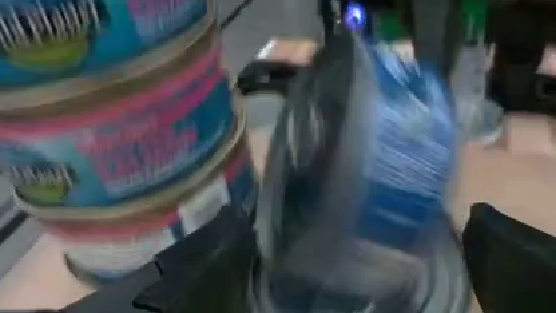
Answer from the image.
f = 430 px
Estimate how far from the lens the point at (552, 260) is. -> 6.9 centimetres
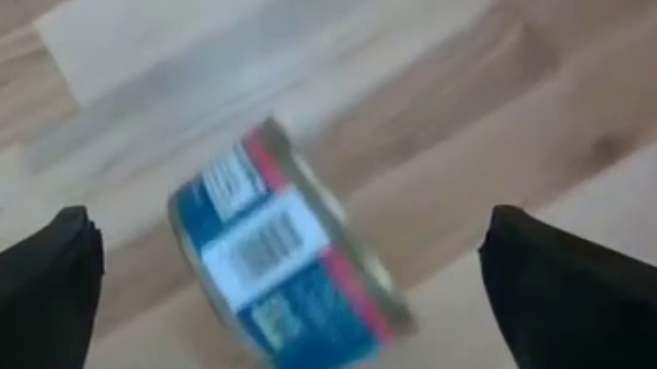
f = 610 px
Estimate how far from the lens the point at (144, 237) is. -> 24.9 centimetres
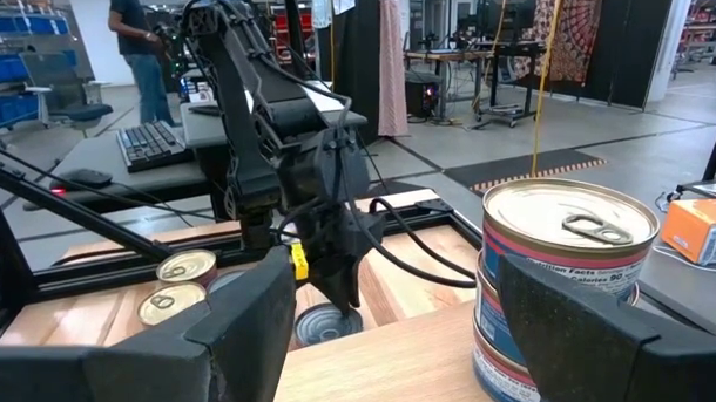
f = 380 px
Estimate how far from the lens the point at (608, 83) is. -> 503.5 centimetres
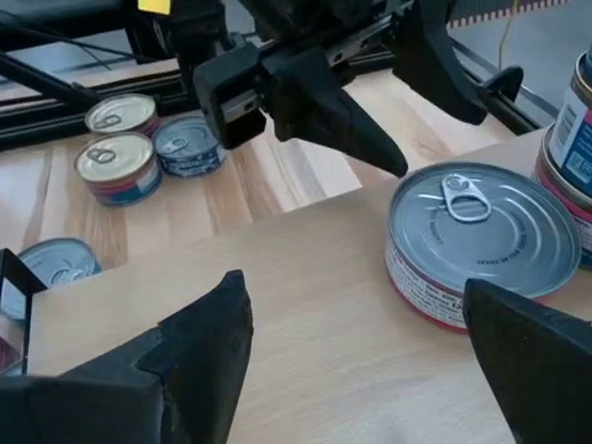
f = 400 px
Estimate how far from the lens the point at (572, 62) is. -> 223.8 centimetres
